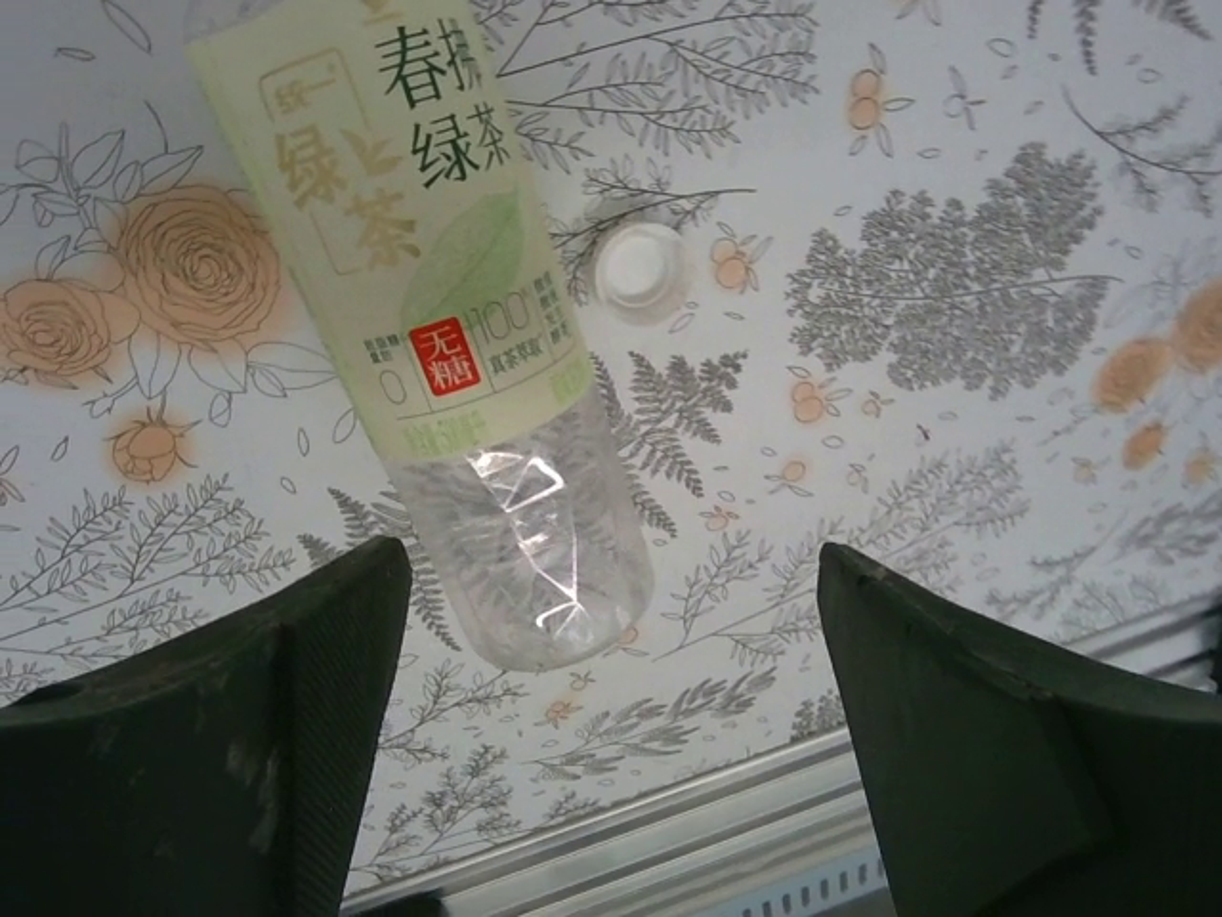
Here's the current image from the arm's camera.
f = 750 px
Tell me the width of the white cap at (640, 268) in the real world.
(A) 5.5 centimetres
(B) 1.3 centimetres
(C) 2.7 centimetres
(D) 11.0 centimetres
(C) 2.7 centimetres

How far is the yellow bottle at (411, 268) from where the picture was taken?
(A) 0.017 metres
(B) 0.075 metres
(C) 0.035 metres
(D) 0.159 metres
(D) 0.159 metres

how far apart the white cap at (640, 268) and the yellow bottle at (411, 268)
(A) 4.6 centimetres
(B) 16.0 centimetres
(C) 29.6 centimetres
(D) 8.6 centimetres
(D) 8.6 centimetres

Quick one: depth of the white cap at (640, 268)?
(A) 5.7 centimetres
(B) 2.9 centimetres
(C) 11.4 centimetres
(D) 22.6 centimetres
(D) 22.6 centimetres

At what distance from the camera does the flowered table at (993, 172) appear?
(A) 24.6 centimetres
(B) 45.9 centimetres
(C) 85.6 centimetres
(A) 24.6 centimetres

